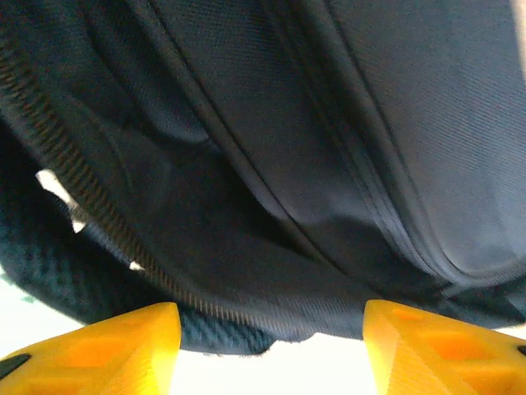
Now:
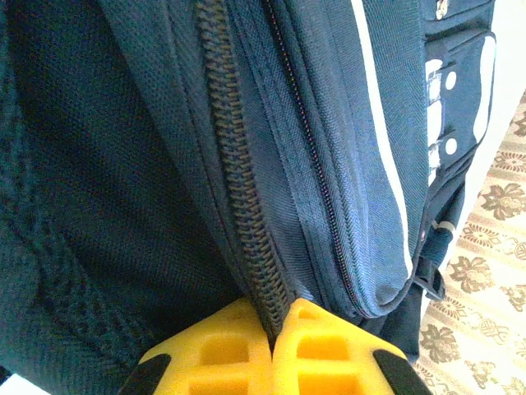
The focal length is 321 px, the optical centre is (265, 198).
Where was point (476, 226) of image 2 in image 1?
out of view
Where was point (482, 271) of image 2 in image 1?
out of view
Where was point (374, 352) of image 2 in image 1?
on the gripper
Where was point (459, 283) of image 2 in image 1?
out of view
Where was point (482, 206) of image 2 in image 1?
out of view
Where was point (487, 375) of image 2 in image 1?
out of view
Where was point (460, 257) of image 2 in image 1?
out of view
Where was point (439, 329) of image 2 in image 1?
out of view
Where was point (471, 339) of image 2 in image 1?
out of view
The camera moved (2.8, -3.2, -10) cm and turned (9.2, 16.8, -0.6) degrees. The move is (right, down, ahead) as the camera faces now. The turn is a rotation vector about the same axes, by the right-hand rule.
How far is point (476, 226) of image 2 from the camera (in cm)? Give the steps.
Match in image 1: out of view, so can't triangulate
Depth ≈ 58.0 cm
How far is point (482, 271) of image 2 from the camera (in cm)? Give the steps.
Match in image 1: out of view, so can't triangulate
Depth ≈ 55.7 cm
